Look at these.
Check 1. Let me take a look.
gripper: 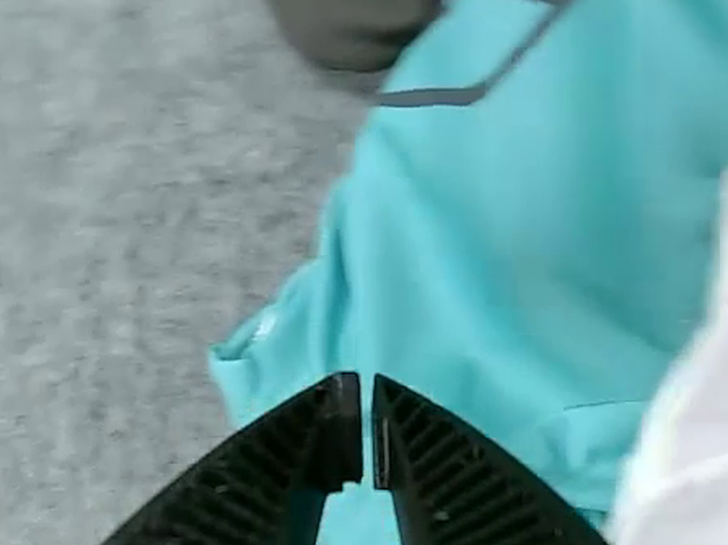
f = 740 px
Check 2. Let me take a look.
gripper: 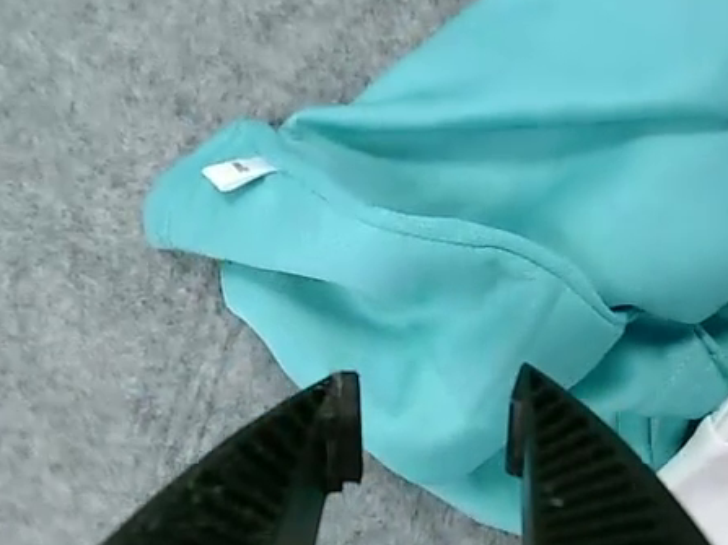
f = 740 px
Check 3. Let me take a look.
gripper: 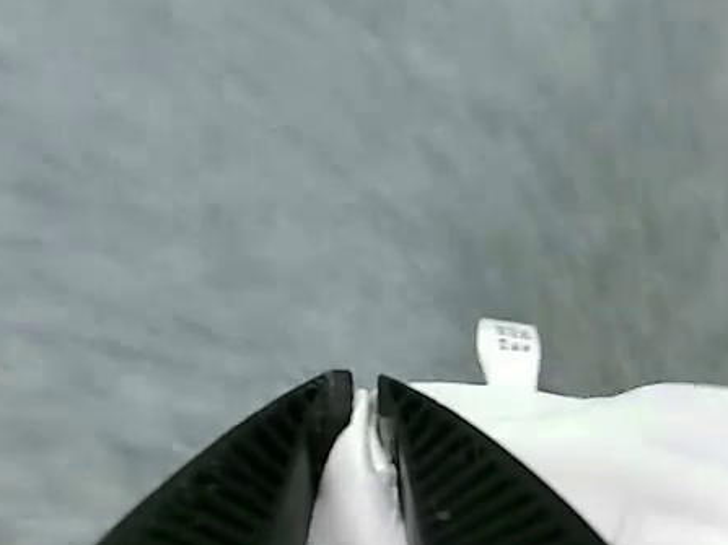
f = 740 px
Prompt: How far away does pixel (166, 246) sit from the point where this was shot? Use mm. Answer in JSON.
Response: {"estimate_mm": 193}

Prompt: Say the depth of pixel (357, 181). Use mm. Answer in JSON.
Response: {"estimate_mm": 195}

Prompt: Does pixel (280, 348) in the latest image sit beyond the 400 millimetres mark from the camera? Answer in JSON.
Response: {"estimate": false}

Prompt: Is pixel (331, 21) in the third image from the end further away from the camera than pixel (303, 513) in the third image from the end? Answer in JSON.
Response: {"estimate": true}

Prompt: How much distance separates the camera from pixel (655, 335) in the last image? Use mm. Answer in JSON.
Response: {"estimate_mm": 206}

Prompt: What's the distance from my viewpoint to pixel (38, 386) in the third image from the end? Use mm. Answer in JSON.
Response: {"estimate_mm": 235}

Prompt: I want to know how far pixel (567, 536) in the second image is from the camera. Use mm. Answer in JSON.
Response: {"estimate_mm": 90}

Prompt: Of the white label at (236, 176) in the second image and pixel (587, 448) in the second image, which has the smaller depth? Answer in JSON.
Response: {"estimate": "pixel (587, 448) in the second image"}

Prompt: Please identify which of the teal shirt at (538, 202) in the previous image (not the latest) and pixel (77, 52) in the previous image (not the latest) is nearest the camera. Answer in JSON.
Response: {"estimate": "teal shirt at (538, 202) in the previous image (not the latest)"}

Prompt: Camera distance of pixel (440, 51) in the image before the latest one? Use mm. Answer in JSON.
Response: {"estimate_mm": 198}

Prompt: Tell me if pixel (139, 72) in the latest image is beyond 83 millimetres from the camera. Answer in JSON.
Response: {"estimate": true}

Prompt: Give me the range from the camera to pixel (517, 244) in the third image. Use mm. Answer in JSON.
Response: {"estimate_mm": 200}

